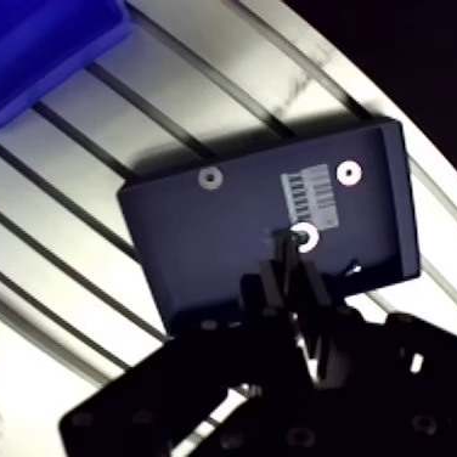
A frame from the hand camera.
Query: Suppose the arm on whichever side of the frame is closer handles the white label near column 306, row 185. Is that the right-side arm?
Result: Yes
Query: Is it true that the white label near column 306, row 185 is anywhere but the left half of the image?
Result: Yes
